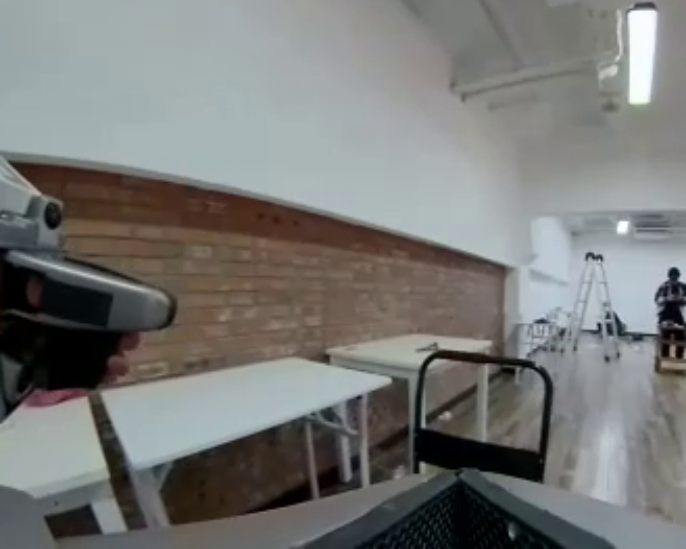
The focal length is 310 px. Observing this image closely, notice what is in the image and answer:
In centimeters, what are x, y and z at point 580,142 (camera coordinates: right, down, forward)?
(271.0, -174.1, 297.8)

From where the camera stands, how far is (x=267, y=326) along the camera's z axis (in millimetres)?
1415

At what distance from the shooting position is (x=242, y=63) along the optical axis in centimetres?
120.2

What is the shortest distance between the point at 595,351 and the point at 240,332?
19.174ft

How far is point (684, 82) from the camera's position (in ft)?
5.65

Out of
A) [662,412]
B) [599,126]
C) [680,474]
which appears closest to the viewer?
[680,474]

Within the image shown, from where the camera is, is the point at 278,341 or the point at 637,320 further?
the point at 637,320

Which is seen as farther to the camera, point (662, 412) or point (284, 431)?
point (662, 412)

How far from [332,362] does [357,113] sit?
4.217ft

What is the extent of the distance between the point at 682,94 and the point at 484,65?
229.5cm

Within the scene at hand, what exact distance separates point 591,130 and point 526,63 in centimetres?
144.4

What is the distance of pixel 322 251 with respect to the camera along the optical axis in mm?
1641

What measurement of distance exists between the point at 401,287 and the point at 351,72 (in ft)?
4.26

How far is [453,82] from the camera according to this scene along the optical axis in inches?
92.82

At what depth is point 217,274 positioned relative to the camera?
50.36 inches

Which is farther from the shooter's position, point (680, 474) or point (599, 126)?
point (599, 126)

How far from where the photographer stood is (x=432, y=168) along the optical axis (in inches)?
83.16

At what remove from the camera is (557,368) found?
3499 millimetres

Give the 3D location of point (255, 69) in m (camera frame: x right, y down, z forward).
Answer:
(-0.393, -0.817, 1.242)

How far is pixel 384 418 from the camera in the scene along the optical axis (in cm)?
188.1

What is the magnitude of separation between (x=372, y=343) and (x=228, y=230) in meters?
0.95

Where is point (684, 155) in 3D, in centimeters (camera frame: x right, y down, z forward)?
(353.7, -154.7, 204.5)

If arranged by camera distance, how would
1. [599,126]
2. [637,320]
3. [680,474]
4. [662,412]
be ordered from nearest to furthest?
[680,474]
[662,412]
[599,126]
[637,320]
